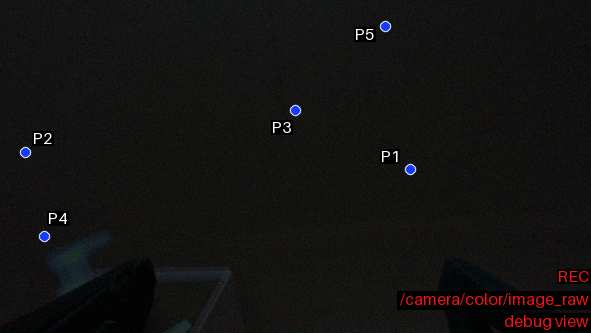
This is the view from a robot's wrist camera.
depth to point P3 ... 589 mm
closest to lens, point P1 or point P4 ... point P1
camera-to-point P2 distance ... 706 mm
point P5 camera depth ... 525 mm
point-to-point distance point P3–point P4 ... 738 mm
